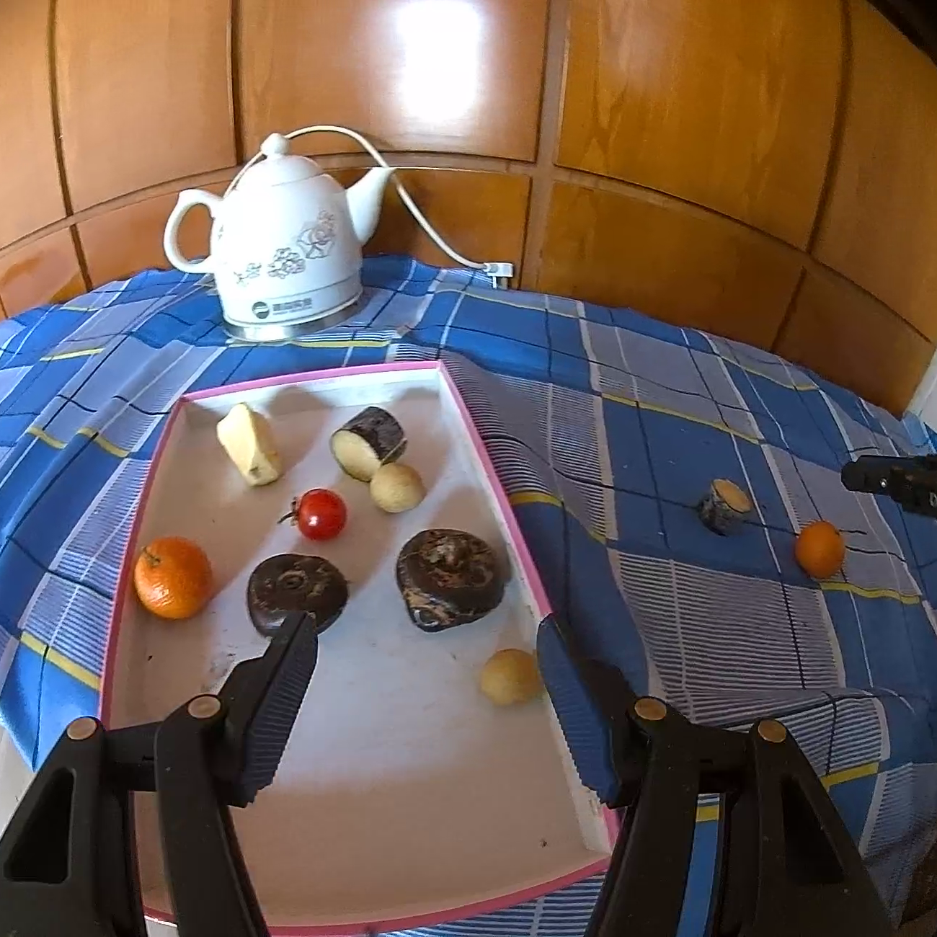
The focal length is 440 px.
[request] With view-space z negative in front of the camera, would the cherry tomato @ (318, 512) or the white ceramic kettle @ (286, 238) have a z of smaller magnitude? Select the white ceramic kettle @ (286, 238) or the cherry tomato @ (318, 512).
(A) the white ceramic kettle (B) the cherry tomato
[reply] (B) the cherry tomato
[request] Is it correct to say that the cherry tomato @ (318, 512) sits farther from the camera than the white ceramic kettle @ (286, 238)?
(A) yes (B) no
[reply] (B) no
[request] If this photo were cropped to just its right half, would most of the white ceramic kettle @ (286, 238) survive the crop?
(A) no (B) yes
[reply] (A) no
